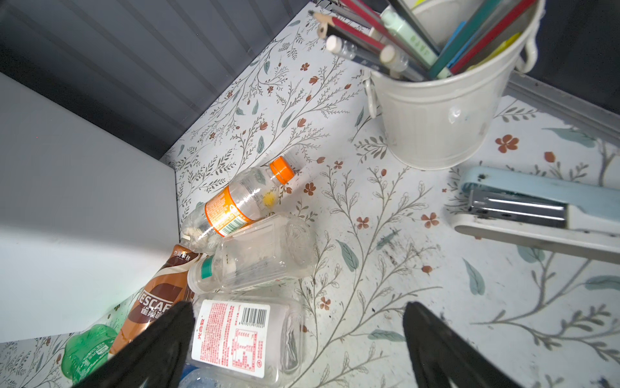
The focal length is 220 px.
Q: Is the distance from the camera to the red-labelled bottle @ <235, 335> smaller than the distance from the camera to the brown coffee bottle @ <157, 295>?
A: Yes
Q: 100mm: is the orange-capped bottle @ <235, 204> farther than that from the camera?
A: Yes
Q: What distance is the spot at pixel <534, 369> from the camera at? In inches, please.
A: 6
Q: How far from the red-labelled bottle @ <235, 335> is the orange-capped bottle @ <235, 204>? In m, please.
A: 0.12
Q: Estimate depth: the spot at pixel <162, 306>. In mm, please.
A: 267
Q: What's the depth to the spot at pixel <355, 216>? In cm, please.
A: 24
